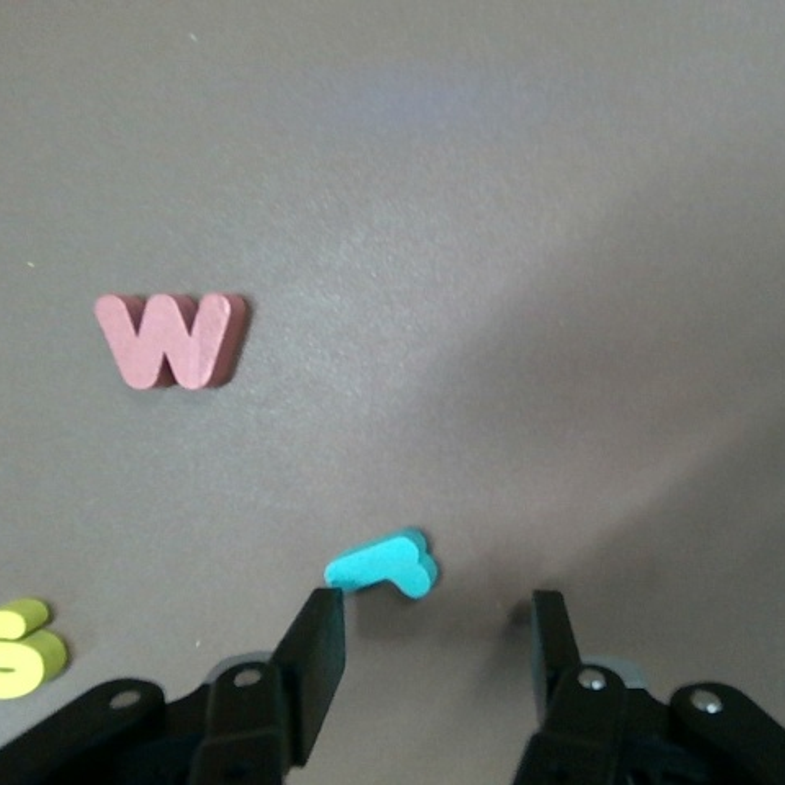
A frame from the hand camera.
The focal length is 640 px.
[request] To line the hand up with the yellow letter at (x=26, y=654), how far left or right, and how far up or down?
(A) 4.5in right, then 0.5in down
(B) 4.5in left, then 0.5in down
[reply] B
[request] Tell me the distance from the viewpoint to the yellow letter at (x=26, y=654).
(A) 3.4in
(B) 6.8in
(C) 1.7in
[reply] B
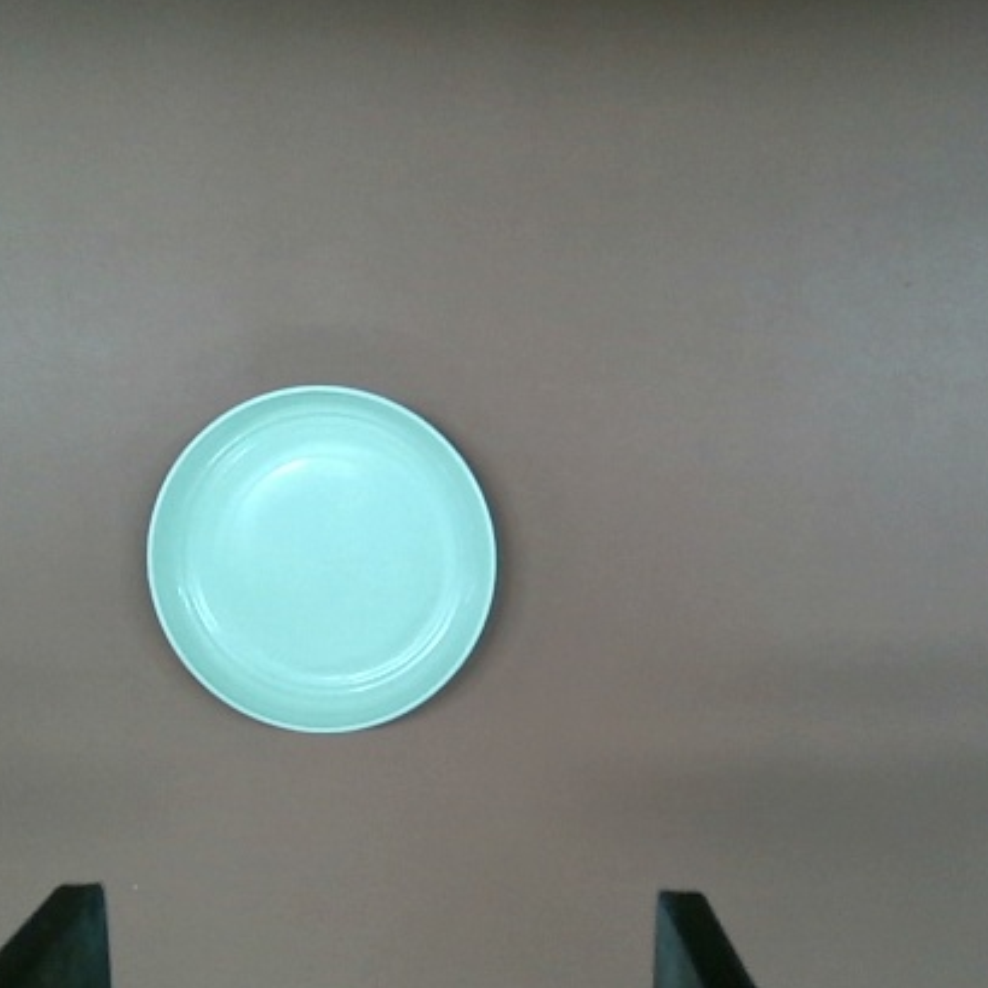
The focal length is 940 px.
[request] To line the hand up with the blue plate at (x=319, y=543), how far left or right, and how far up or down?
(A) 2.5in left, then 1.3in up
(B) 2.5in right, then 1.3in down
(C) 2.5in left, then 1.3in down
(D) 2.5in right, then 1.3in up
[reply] A
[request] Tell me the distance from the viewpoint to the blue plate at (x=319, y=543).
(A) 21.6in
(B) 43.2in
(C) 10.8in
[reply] A
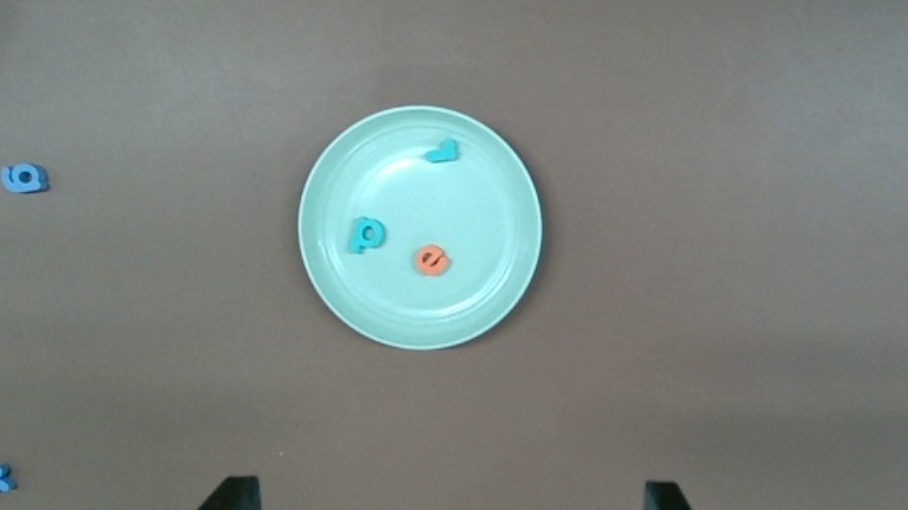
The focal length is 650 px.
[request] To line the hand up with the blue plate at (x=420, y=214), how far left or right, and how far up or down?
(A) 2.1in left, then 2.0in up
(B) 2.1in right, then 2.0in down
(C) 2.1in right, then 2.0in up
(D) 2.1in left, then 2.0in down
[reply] A
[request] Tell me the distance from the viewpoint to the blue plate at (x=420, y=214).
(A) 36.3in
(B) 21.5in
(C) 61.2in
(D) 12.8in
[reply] B
